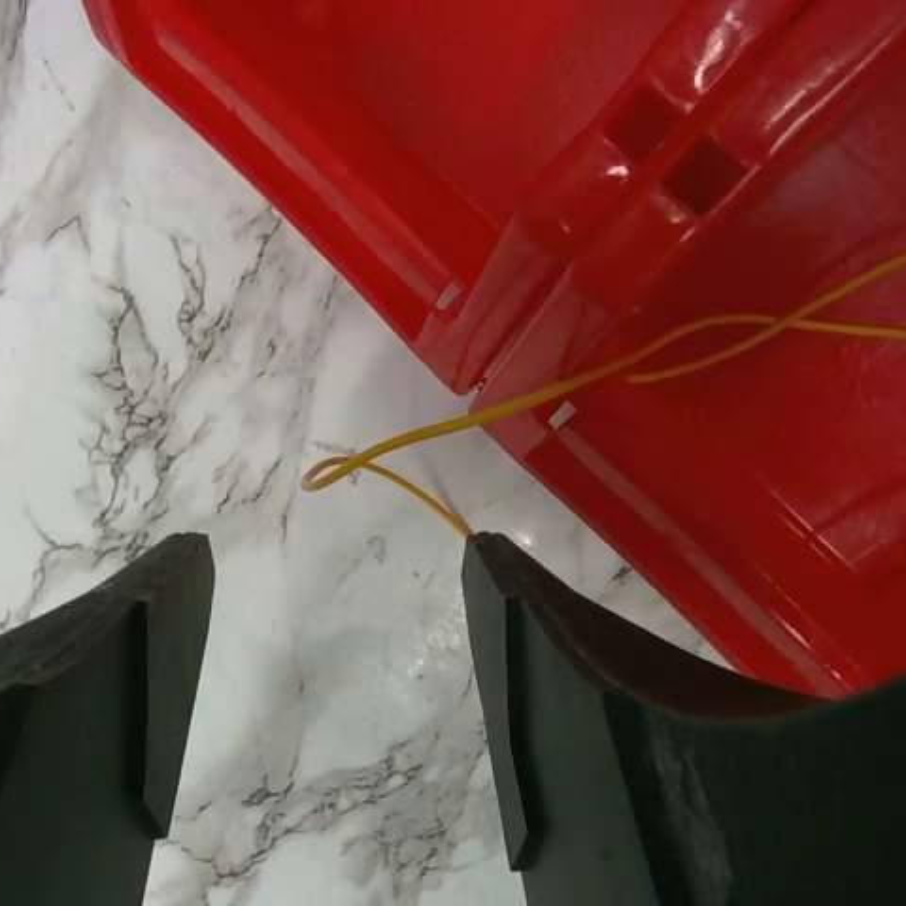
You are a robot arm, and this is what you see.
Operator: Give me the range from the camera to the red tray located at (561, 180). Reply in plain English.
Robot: 9.3 cm, roughly.
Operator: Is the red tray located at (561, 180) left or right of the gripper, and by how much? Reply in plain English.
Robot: Estimate: 3.0 cm to the right.
